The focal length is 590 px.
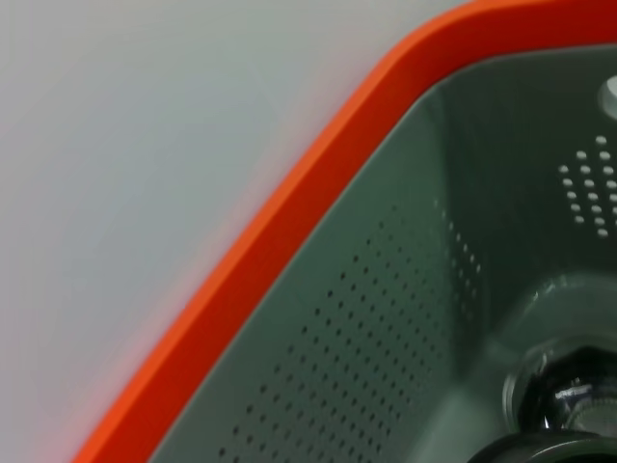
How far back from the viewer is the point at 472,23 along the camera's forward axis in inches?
9.45

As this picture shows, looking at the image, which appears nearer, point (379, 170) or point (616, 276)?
point (379, 170)

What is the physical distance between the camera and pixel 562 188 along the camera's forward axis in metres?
0.293

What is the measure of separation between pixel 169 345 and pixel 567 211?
212 millimetres

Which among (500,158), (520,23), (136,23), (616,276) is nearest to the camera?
(136,23)

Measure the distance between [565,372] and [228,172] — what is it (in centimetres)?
19.8

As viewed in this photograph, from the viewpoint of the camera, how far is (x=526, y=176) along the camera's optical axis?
29.2 cm

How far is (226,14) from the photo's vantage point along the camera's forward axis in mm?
215

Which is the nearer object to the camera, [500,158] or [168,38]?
[168,38]

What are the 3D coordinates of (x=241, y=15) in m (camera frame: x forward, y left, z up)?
(0.219, 0.023, 0.081)

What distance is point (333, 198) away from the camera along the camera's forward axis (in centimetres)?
24.6

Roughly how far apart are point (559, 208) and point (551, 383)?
0.291 feet

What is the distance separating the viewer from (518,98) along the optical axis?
0.849 ft

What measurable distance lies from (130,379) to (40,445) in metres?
0.036

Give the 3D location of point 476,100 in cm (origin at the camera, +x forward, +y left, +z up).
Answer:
(26.4, -7.8, 6.0)

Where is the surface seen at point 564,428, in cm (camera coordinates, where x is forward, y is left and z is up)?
(29.3, -12.9, -9.6)

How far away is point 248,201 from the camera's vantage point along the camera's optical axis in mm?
238

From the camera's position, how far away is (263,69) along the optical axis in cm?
23.0

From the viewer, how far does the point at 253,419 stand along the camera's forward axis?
24.7 cm

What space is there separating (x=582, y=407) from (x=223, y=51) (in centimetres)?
24.2

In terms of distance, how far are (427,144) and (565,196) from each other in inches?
3.22

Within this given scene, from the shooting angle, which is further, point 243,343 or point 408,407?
point 408,407

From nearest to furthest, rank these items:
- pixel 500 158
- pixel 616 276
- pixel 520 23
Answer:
pixel 520 23
pixel 500 158
pixel 616 276
